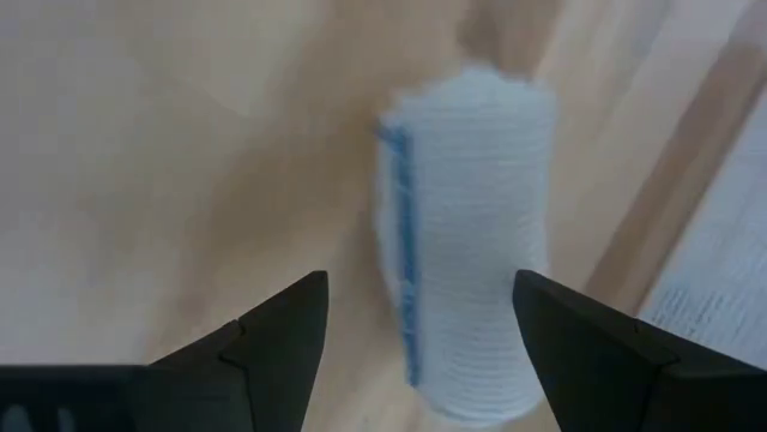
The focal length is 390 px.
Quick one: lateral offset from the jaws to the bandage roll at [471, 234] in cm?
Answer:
1.5 cm to the right
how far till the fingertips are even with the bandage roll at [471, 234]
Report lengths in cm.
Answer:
1.2 cm
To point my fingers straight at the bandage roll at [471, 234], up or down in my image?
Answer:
Up
